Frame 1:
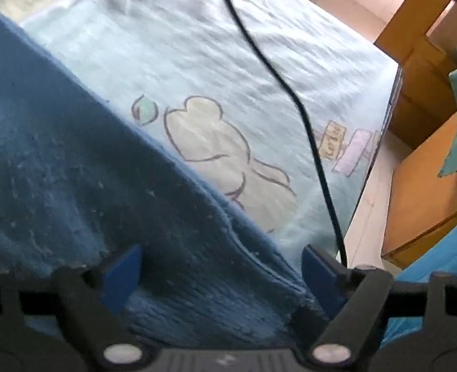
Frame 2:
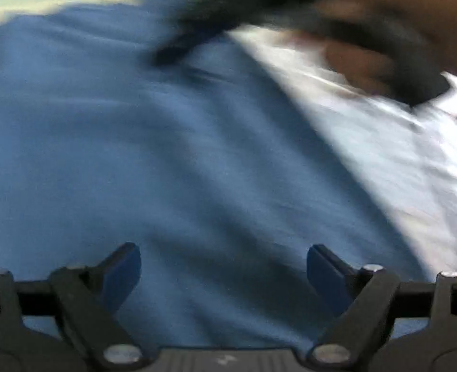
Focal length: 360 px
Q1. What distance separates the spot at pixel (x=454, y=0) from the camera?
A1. It's roughly 17.7 centimetres from the lens.

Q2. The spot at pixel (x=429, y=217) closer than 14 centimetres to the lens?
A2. Nope.

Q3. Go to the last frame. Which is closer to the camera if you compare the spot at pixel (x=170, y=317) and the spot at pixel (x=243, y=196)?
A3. That's the spot at pixel (x=170, y=317).

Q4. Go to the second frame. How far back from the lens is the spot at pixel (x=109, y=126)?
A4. I'd say 26.1 centimetres.

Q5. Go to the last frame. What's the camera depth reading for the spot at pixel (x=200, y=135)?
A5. I'd say 27.1 centimetres.

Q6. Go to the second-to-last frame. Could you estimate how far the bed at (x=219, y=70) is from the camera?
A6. The depth is 25.2 centimetres.

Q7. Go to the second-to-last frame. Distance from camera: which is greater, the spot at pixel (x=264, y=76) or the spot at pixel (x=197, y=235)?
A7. The spot at pixel (x=264, y=76), I'd say.

